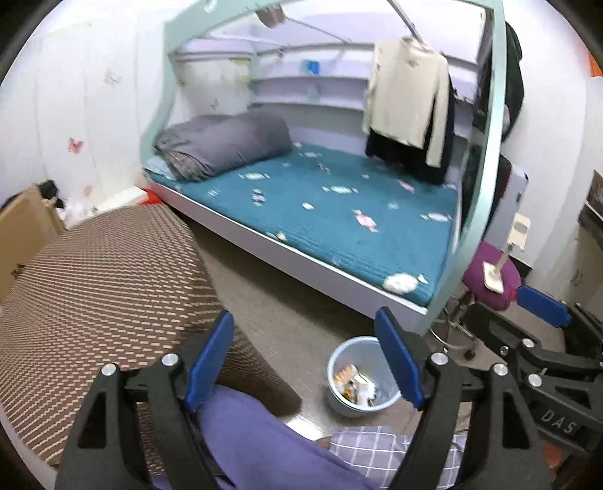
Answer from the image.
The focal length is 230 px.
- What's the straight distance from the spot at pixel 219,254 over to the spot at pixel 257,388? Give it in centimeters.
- 104.5 cm
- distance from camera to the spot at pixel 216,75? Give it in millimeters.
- 1447 mm
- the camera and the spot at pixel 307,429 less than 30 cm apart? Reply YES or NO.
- NO
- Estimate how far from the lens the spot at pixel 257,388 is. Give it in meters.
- 0.450 m
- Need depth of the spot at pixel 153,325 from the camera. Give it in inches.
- 8.5 in
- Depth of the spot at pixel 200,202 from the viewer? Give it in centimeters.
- 105.9 cm
